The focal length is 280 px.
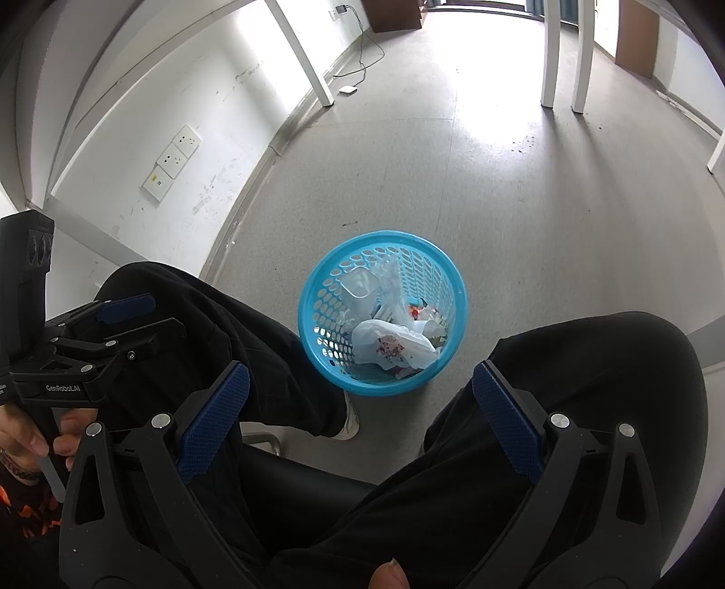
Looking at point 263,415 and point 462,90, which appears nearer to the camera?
point 263,415

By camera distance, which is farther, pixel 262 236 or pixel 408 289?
pixel 262 236

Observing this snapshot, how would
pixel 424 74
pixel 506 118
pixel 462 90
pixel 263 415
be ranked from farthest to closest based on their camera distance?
1. pixel 424 74
2. pixel 462 90
3. pixel 506 118
4. pixel 263 415

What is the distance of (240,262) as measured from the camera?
0.869m

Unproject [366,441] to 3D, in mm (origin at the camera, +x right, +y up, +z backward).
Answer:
(15, -344, -554)

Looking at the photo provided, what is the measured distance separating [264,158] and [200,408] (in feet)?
3.643

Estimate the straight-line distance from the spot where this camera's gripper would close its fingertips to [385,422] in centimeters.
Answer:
50.7

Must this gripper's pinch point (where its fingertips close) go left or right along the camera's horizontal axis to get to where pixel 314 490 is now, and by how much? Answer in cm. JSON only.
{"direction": "left", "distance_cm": 4.1}

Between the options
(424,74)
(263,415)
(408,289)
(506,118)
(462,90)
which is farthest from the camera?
(424,74)

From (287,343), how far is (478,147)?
32.12 inches

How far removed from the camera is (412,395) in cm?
56.9

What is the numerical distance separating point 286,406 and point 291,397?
0.058ft

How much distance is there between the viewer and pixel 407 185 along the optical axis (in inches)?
31.13

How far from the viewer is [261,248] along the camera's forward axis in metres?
0.863

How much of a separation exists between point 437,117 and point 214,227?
0.903 meters

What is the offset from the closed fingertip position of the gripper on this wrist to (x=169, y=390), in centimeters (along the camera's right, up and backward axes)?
(-16.1, -5.1, -5.3)

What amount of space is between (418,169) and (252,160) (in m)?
0.621

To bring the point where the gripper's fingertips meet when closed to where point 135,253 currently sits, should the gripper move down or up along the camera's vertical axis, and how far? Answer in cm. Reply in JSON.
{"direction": "up", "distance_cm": 10.9}

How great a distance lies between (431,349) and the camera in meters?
0.350

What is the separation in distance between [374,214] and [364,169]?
0.199 meters

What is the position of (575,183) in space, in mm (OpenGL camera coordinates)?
(661, 317, -623)

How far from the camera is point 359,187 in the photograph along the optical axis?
842 millimetres

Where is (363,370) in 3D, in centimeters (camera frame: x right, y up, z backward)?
(0.6, -15.5, -49.9)

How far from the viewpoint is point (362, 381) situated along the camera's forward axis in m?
0.394

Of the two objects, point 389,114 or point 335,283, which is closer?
point 335,283

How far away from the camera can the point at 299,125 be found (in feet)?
3.621

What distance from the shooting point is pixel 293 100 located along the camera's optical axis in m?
1.048
